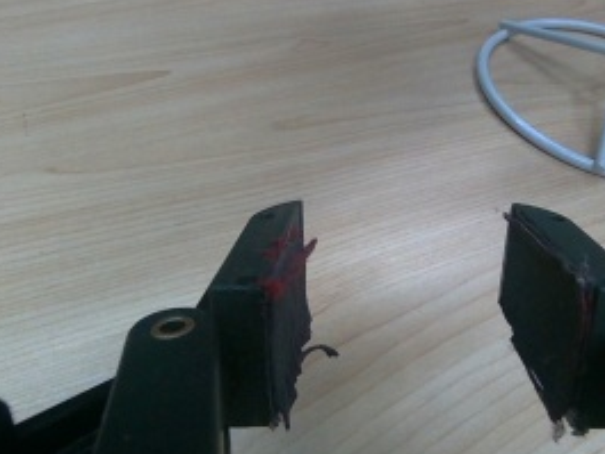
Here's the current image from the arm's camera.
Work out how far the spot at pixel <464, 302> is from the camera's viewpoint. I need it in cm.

about 16.8cm

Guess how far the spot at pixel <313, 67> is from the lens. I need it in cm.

about 25.3cm

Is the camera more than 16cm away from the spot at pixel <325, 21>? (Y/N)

Y

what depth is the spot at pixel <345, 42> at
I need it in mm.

about 268mm

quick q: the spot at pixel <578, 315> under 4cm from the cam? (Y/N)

N

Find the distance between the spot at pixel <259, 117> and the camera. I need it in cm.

about 22.7cm

